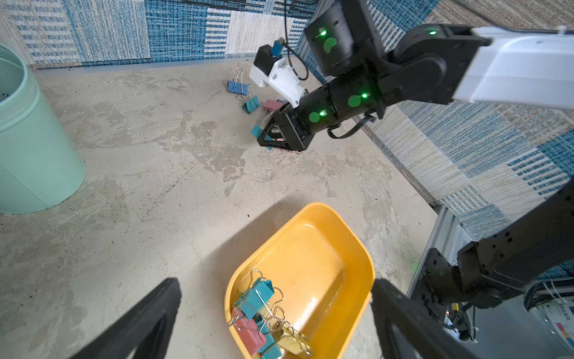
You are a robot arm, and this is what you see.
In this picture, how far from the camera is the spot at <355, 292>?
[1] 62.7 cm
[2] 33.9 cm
[2]

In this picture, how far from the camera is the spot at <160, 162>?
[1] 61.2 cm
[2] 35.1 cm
[2]

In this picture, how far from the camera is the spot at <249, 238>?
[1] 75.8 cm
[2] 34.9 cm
[2]

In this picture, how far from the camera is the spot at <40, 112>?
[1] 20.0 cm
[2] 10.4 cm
[1]

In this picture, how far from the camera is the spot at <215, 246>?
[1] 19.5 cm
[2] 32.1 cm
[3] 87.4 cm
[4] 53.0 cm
[2]

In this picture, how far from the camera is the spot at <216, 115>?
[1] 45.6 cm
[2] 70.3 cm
[1]

